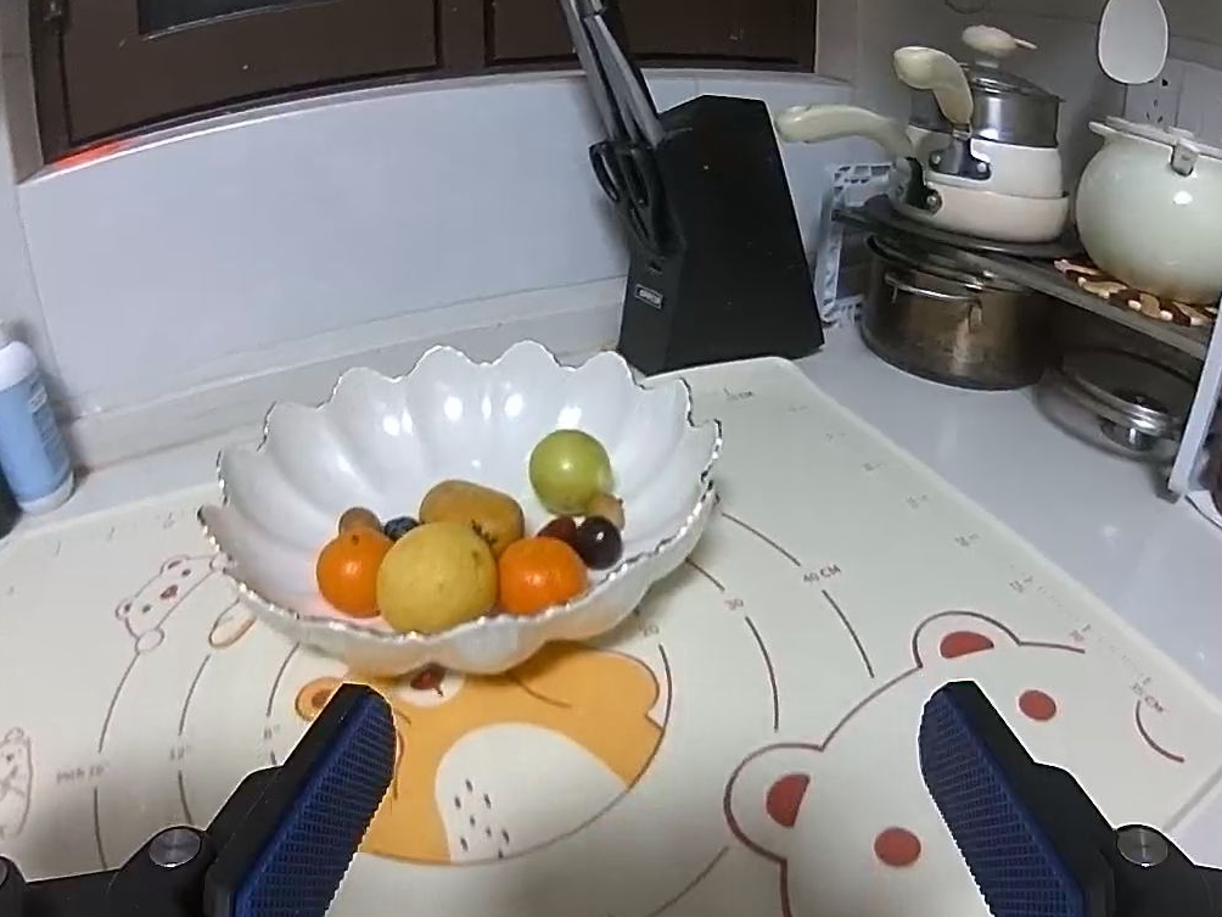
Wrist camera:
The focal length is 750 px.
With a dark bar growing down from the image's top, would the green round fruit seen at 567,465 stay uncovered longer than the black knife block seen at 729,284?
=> yes
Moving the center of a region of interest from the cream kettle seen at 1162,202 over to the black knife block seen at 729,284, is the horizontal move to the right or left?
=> left
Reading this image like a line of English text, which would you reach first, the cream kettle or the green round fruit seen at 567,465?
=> the green round fruit
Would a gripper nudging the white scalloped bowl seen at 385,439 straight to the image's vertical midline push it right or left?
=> right
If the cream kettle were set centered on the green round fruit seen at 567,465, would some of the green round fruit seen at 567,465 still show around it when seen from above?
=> no
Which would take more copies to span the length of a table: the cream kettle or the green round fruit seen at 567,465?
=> the green round fruit
